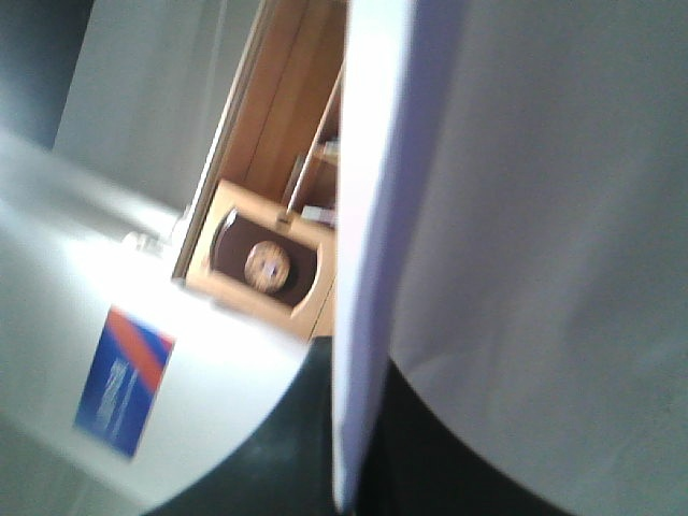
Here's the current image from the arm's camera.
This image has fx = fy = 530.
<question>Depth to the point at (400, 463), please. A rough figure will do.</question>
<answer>6 centimeters.</answer>
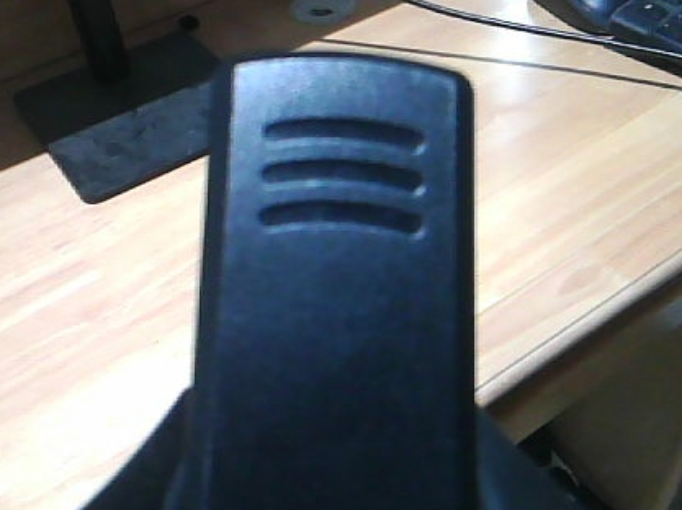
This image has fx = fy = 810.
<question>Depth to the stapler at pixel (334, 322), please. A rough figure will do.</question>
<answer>9 centimeters.</answer>
